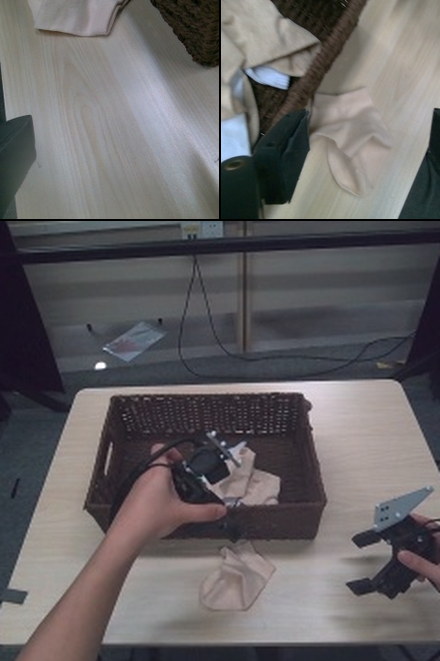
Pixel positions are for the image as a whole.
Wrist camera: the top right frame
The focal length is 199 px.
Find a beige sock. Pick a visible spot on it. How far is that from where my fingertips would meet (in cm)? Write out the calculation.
Where the fingertips would meet: at (367, 122), depth ≈ 11.4 cm
Beige sock: at (349, 132), depth ≈ 24.9 cm
Ahead = object depth - fingertip depth = 24.9 - 11.4 = 13.5 cm
Right of the fingertips ≈ -1.2 cm
Down from the fingertips ≈ 2.1 cm
Total distance = sqrt(ahead^2 + right^2 + down^2) = sqrt(13.5^2 + (-1.2)^2 + 2.1^2) = 13.7 cm
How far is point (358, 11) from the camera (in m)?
0.146
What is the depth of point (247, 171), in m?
0.061
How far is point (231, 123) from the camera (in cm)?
20.0
